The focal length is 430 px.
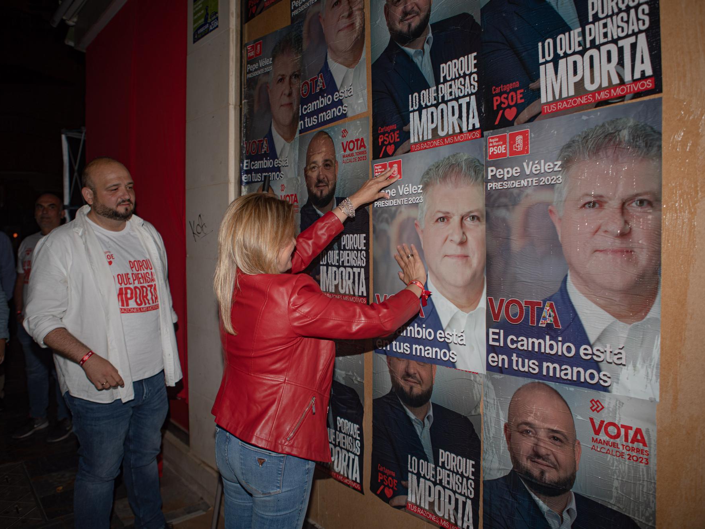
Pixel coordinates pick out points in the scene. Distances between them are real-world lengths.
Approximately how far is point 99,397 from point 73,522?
133 centimetres

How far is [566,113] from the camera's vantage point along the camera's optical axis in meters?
1.47

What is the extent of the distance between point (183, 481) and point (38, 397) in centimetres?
209

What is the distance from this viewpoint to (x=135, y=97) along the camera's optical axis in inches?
169

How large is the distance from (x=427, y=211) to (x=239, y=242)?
82cm

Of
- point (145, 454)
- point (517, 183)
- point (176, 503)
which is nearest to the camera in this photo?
point (517, 183)

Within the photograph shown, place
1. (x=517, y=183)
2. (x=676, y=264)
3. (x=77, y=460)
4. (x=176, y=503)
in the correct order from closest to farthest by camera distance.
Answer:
(x=676, y=264)
(x=517, y=183)
(x=176, y=503)
(x=77, y=460)

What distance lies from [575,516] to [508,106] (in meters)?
1.46

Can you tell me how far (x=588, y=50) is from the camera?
142 cm

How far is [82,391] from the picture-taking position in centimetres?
222

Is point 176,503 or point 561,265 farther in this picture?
point 176,503

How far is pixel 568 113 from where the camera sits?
4.82 feet

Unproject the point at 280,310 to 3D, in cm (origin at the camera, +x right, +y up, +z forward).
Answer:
(-26, -16, 154)

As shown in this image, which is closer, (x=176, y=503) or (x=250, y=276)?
(x=250, y=276)

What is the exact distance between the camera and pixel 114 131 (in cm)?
478

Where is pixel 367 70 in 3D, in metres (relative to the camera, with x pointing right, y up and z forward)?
(0.08, 0.97, 2.16)

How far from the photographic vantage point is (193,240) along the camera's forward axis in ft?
11.1

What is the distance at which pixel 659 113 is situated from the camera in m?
1.31

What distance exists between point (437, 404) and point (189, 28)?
3.33 meters

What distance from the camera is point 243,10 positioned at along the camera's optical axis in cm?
295

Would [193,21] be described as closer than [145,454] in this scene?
No

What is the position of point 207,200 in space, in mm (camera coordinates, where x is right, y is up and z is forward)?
(-1083, 480, 3205)

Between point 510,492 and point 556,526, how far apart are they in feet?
0.57
